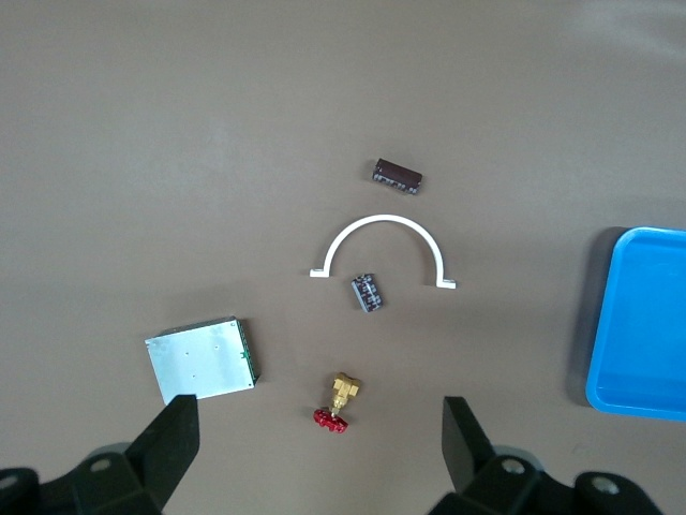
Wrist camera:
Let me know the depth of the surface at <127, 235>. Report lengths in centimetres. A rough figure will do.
Looks like 58 cm.
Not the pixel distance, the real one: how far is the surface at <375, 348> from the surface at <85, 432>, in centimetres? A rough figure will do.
Roughly 45 cm in a straight line.
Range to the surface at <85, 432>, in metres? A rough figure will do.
Looks like 0.62 m.
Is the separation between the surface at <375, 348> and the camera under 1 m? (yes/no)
Yes
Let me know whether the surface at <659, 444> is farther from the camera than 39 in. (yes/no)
No
